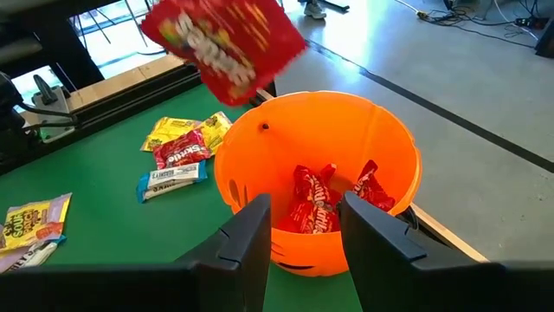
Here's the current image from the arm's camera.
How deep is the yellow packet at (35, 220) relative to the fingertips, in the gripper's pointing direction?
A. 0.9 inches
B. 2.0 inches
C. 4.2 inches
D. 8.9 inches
D. 8.9 inches
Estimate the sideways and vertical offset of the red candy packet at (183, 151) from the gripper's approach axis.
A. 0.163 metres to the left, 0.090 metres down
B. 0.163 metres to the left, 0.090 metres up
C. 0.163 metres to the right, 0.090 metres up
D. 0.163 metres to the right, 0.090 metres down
A. 0.163 metres to the left, 0.090 metres down
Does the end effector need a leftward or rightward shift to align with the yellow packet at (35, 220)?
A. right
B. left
B. left
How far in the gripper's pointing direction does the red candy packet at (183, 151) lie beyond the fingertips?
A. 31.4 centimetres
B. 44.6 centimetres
A. 31.4 centimetres
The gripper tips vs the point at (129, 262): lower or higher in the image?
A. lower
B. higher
B. higher
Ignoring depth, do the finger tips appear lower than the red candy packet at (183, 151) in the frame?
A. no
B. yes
B. yes
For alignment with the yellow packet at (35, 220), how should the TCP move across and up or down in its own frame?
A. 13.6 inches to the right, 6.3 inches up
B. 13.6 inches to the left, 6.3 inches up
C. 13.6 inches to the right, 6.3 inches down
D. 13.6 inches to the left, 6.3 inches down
D. 13.6 inches to the left, 6.3 inches down
